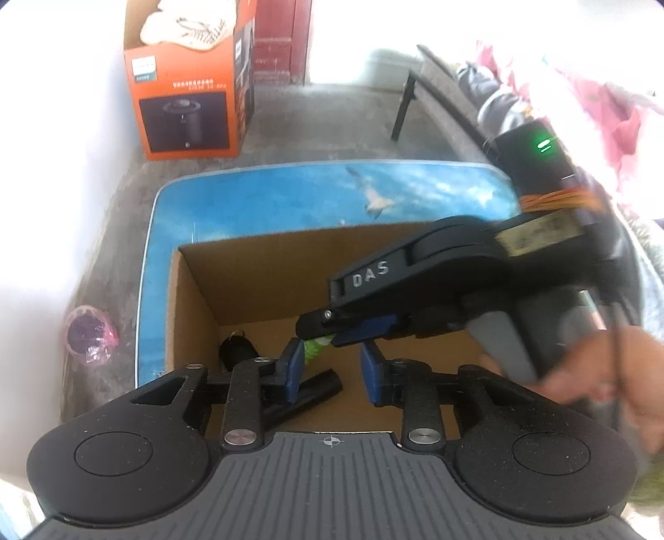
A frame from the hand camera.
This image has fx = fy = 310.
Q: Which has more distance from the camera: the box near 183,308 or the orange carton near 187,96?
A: orange carton
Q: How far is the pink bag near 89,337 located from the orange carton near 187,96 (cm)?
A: 83.0
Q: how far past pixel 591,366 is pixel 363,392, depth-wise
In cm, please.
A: 16.2
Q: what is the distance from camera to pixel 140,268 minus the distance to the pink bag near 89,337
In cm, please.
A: 21.4
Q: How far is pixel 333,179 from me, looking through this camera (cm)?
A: 40.4
